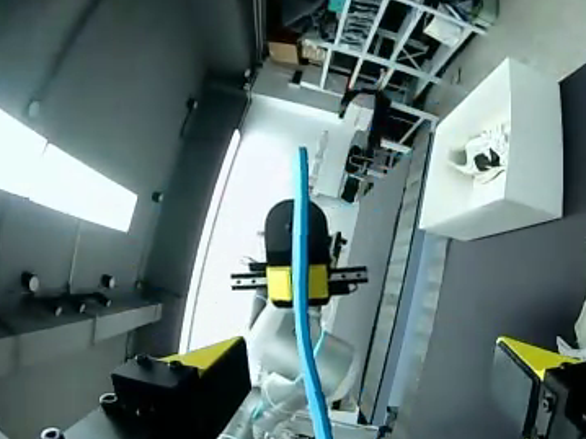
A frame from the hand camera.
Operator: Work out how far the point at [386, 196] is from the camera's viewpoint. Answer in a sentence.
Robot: The point at [386, 196] is at a depth of 75.6in.
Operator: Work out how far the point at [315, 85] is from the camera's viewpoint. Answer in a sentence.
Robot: The point at [315, 85] is at a depth of 196.6in.
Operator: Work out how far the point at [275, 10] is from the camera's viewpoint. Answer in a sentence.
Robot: The point at [275, 10] is at a depth of 167.3in.
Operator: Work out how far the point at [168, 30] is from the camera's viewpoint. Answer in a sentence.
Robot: The point at [168, 30] is at a depth of 135.5in.
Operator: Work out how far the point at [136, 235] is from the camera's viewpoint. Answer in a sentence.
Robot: The point at [136, 235] is at a depth of 172.2in.
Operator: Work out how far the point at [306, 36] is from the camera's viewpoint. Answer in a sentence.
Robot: The point at [306, 36] is at a depth of 145.5in.
